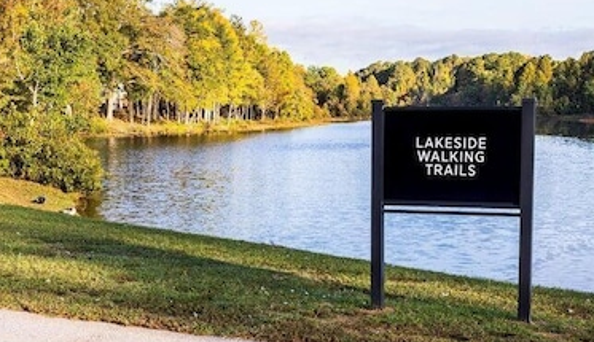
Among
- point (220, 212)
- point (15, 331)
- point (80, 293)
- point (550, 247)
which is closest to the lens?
point (15, 331)

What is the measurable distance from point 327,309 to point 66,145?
86.0ft

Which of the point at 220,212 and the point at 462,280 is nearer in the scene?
the point at 462,280

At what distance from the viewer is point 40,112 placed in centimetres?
3604

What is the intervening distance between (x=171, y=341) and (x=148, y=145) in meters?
56.9

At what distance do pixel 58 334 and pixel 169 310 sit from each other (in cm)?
122

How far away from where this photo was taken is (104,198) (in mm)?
31181

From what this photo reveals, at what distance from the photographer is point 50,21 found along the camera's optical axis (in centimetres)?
4552

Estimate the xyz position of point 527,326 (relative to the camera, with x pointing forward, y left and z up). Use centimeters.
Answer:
(784, -204, -139)

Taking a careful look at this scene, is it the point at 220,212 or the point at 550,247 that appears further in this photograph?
the point at 220,212

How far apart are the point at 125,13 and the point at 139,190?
45884 millimetres

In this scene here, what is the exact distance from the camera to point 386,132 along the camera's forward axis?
8156 mm

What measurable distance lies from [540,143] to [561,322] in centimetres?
5959

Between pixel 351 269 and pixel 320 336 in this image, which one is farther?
pixel 351 269

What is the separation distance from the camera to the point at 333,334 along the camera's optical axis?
23.6ft

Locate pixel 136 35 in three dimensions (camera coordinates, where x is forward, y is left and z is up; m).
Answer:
(77.17, 14.49, 12.22)

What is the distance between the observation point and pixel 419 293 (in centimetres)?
963

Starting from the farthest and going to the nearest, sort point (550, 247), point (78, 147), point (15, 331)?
point (78, 147)
point (550, 247)
point (15, 331)

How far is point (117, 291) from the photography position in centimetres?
874

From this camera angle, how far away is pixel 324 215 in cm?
2615

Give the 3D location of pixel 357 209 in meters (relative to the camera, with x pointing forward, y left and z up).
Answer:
(27.59, -1.90, -1.22)

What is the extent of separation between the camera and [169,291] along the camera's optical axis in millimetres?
8837

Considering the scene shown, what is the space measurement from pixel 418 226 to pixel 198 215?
7.04m
